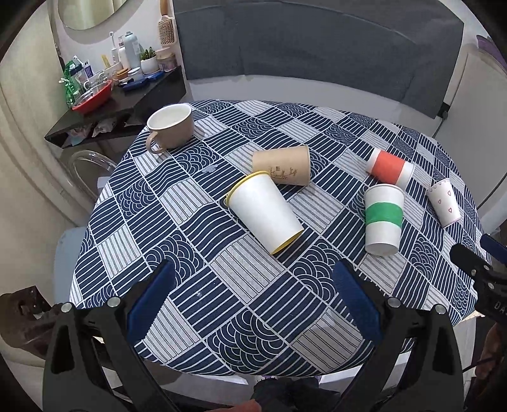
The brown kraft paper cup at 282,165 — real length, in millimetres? Approx. 86 mm.
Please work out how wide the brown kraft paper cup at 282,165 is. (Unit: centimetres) Approx. 5.5 cm.
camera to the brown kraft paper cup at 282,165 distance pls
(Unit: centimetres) Approx. 27.9 cm.
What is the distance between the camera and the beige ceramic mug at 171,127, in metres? Approx. 0.321 m.
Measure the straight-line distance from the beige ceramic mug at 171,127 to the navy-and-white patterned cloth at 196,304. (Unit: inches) Approx. 11.9 in.
